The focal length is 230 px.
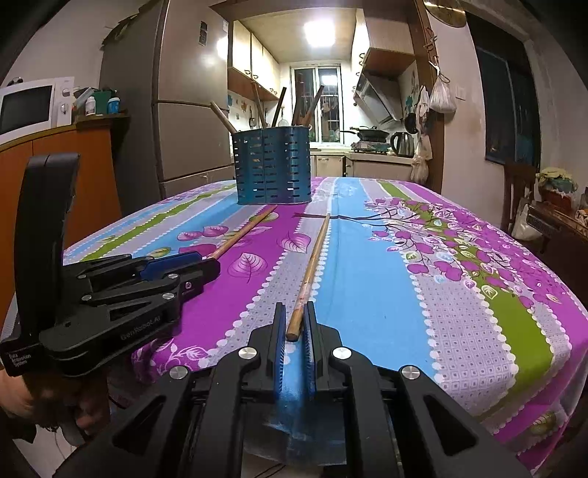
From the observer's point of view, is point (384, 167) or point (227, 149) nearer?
point (227, 149)

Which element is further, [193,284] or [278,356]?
[193,284]

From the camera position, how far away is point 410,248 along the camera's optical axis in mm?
210

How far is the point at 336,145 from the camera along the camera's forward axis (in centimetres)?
313.9

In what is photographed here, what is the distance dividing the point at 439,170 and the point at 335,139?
95.43 inches

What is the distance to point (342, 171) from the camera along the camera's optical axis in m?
2.79

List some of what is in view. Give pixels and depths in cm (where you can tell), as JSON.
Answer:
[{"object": "fridge", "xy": [184, 110], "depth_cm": 78.8}, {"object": "microwave", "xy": [26, 107]}, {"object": "blue slotted utensil holder", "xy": [274, 166], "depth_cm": 37.6}, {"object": "longer chopstick", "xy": [316, 250], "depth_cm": 21.5}, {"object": "shorter chopstick", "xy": [243, 232], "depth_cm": 27.3}]

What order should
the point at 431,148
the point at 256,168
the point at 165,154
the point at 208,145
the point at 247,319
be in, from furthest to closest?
the point at 431,148, the point at 208,145, the point at 165,154, the point at 256,168, the point at 247,319

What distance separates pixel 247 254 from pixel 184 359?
129 mm

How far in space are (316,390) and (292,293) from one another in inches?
3.73

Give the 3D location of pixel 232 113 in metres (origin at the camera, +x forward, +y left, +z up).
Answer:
(2.316, 0.736, 1.669)

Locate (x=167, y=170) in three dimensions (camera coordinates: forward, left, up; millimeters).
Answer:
(789, 516, 329)

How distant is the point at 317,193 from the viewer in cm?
47.2

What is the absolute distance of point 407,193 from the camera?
49.1 cm

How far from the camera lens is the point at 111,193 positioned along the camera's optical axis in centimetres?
73.5

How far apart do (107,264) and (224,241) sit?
0.450ft

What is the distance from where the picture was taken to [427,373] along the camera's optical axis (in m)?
0.09

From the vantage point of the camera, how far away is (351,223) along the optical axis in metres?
0.29
